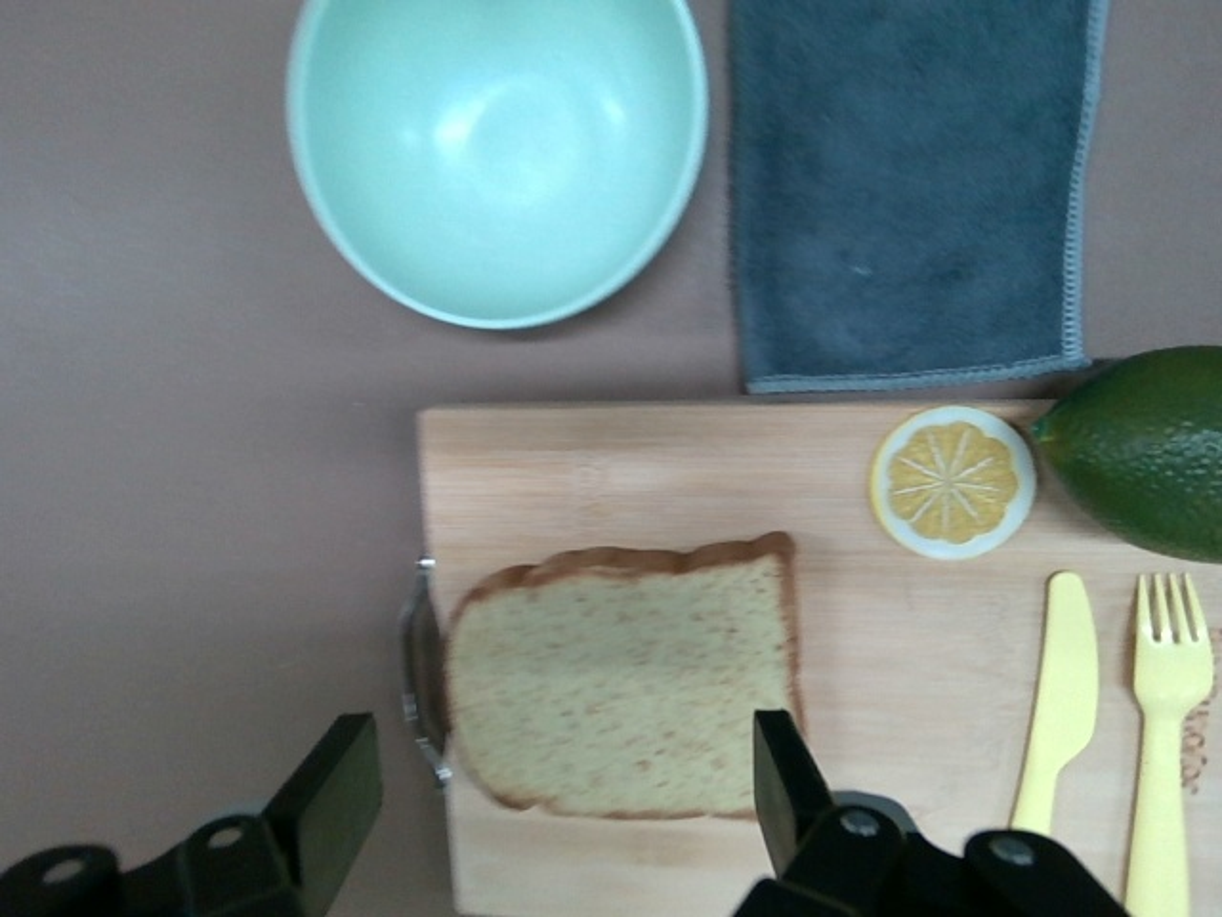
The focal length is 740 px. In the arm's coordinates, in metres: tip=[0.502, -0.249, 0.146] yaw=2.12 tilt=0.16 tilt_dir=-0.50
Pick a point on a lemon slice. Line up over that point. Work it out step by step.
Lemon slice: at (951, 476)
Spot straight below the gripper: (631, 547)
Offset right in the picture: about 0.119 m
Offset up in the picture: about 0.030 m
Picture right, in the arm's axes = (cos(yaw), sin(yaw)) = (cos(2.12), sin(2.12)) = (-0.522, 0.853)
Picture up, in the arm's axes = (-sin(yaw), cos(yaw)) = (-0.853, -0.522)
Move = offset right * picture right + offset up * picture up = 0.119 * (-0.522, 0.853) + 0.030 * (-0.853, -0.522) = (-0.088, 0.086) m
Goal = tip + move = (0.502, -0.249) + (-0.088, 0.086) = (0.414, -0.163) m
Length of the move = sqrt((-0.088)^2 + 0.086^2) = 0.123 m
Lined up before moving (within 0.02 m)? 0.123 >= 0.02, so no
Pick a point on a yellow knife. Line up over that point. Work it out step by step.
Yellow knife: at (1066, 692)
Spot straight below the gripper: (631, 547)
Offset right in the picture: about 0.170 m
Offset up in the picture: about -0.056 m
Picture right, in the arm's axes = (cos(yaw), sin(yaw)) = (cos(2.12), sin(2.12)) = (-0.522, 0.853)
Picture up, in the arm's axes = (-sin(yaw), cos(yaw)) = (-0.853, -0.522)
Move = offset right * picture right + offset up * picture up = 0.170 * (-0.522, 0.853) + (-0.056) * (-0.853, -0.522) = (-0.041, 0.174) m
Goal = tip + move = (0.502, -0.249) + (-0.041, 0.174) = (0.461, -0.075) m
Length of the move = sqrt((-0.041)^2 + 0.174^2) = 0.179 m
Lined up before moving (within 0.02 m)? 0.179 >= 0.02, so no
